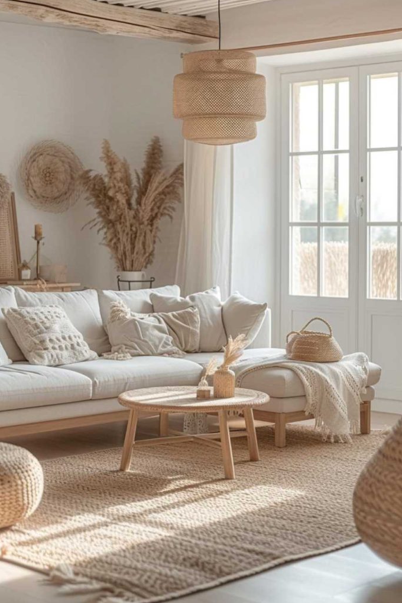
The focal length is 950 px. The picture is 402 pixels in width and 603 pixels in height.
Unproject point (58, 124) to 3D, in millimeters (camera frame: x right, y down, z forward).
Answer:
(-1156, -1431, 7702)

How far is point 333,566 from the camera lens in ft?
11.1

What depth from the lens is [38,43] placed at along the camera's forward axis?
24.7ft

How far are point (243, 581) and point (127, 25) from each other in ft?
15.0

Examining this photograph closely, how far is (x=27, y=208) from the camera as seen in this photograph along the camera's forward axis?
7.53 metres

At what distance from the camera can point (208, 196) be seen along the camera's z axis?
23.9 feet

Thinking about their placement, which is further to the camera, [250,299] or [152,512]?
[250,299]

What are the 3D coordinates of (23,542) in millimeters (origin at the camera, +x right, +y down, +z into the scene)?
(-687, 930, 3680)

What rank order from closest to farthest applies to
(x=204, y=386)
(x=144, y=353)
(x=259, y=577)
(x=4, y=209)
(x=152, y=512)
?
(x=259, y=577) < (x=152, y=512) < (x=204, y=386) < (x=144, y=353) < (x=4, y=209)

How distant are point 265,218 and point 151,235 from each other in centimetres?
91

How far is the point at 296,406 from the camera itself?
547cm

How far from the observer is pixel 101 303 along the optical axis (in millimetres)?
6234

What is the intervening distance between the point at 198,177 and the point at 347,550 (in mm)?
4238

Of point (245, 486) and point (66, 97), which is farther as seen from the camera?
point (66, 97)

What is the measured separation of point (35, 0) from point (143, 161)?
215 centimetres

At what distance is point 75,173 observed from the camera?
7.79 meters

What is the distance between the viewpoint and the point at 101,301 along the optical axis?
246 inches

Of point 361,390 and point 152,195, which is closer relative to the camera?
point 361,390

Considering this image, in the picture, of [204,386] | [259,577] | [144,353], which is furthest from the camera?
[144,353]

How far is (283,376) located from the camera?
5418 millimetres

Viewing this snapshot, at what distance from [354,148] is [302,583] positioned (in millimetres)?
4429

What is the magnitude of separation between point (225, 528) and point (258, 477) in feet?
3.00

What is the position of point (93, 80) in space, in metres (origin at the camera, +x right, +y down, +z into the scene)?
(-0.89, -1.84, 7.94)
